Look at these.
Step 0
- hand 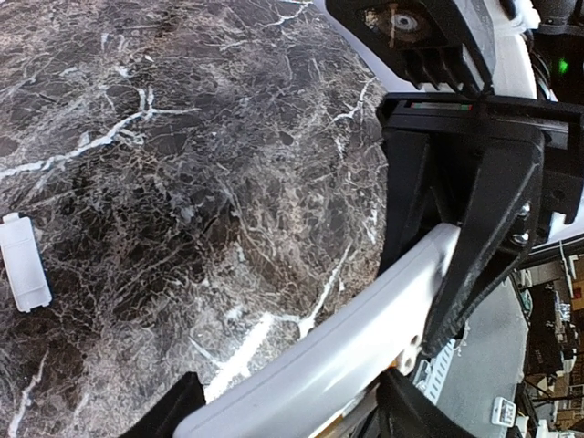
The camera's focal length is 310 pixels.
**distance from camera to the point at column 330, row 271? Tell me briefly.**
0.288 metres or so.

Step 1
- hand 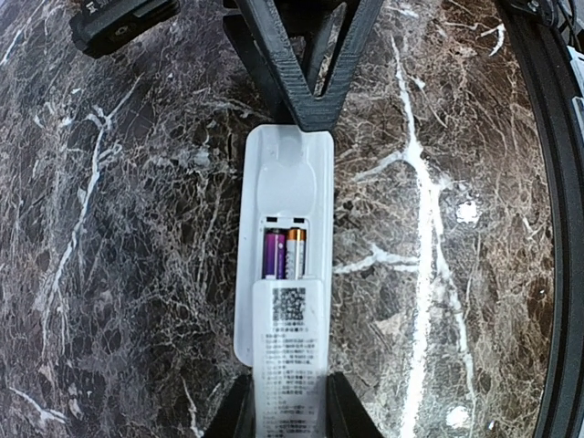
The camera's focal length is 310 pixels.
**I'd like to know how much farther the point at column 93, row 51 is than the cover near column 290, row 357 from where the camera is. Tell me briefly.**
Close to 0.027 metres.

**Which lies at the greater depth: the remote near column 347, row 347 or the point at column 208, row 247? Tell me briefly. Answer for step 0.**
the point at column 208, row 247

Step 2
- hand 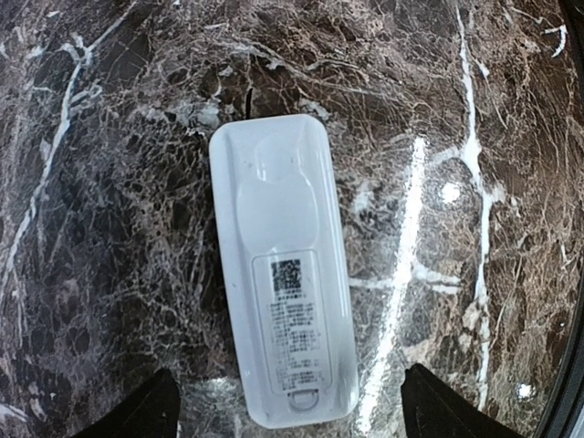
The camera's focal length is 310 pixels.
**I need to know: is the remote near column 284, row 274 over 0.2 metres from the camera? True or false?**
false

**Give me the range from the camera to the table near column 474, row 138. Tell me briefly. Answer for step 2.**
Roughly 0.141 metres.

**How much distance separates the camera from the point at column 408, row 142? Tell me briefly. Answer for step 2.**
About 0.140 metres from the camera.

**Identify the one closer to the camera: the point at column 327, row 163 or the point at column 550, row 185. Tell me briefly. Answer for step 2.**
The point at column 327, row 163, I think.

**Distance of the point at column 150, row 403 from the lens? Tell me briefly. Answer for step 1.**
Maybe 0.162 metres.

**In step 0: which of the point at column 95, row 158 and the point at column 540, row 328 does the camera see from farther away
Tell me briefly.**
The point at column 540, row 328, by depth.

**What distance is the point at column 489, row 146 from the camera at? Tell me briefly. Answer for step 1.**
Depth: 0.180 metres.

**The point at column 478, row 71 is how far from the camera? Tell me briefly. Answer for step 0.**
Around 0.071 metres.

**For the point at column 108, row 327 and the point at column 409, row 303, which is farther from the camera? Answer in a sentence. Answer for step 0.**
My answer is the point at column 108, row 327.

